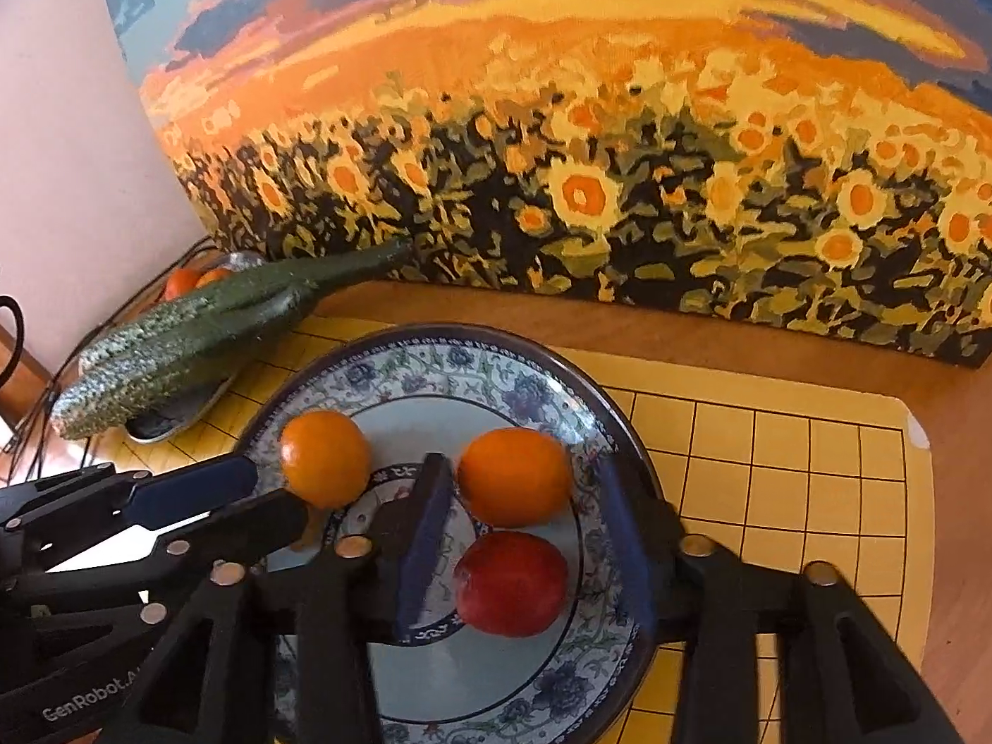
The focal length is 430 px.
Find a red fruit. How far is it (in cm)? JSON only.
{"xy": [510, 577], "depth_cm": 10.1}
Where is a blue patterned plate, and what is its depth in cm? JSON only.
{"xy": [486, 714], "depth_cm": 9.8}
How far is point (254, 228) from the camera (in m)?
0.228
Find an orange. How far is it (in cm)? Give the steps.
Location: (513, 475)
Endpoints: (504, 428), (525, 526)
Apparent size = sqrt((525 - 504)**2 + (526 - 428)**2) = 100 px
Physical size ~ 2.8 cm
Depth = focal length * physical size / apparent size = 430 * 2.8 / 100 = 12.0 cm
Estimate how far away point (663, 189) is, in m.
0.140
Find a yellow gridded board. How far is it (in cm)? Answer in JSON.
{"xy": [792, 472], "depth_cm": 13.1}
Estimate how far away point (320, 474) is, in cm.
13.0
